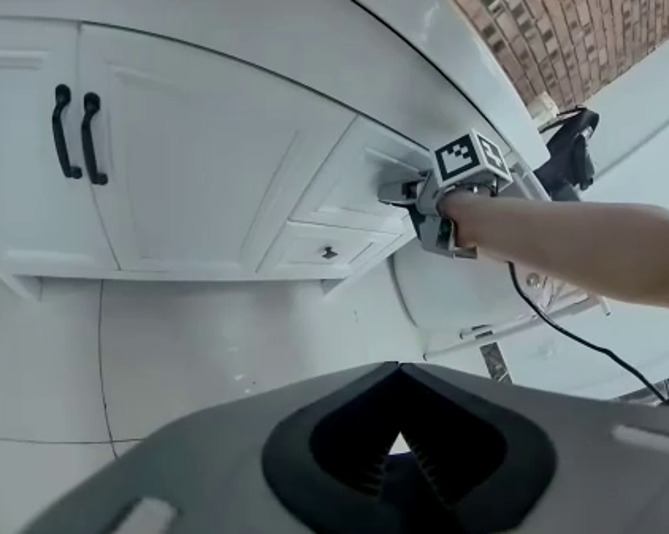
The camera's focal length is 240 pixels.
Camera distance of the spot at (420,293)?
about 996 millimetres

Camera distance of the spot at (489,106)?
about 223 millimetres

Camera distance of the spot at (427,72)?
about 208 millimetres

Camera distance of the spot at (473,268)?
about 794 millimetres

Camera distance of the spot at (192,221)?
about 369 millimetres

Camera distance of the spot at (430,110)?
about 261 millimetres

